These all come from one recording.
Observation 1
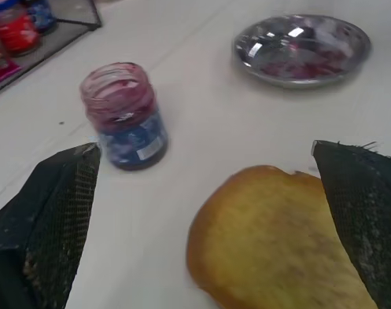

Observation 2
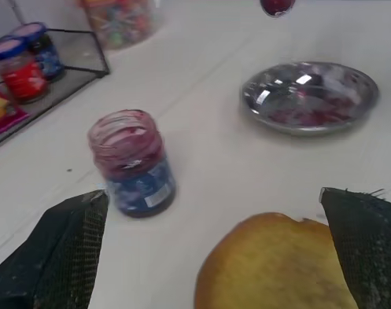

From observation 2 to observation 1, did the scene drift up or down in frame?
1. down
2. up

2

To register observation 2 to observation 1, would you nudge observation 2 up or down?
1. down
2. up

2

